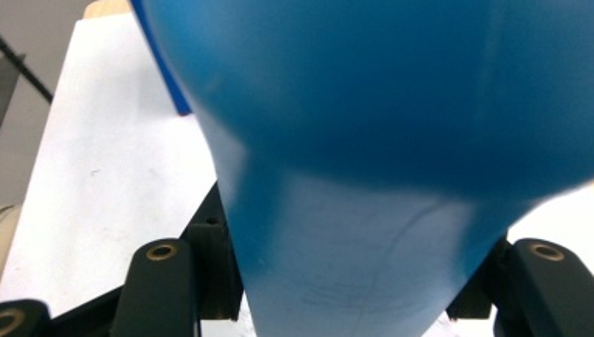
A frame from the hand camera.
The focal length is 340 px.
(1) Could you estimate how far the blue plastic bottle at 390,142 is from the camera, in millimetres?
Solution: Depth: 35mm.
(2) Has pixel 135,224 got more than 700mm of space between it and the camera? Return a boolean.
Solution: False
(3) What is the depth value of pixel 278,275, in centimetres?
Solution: I'd estimate 6.2cm.
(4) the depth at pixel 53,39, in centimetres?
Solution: It's 137.7cm away.
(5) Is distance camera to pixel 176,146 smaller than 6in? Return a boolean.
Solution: False
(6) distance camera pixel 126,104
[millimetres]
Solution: Roughly 380mm from the viewpoint.
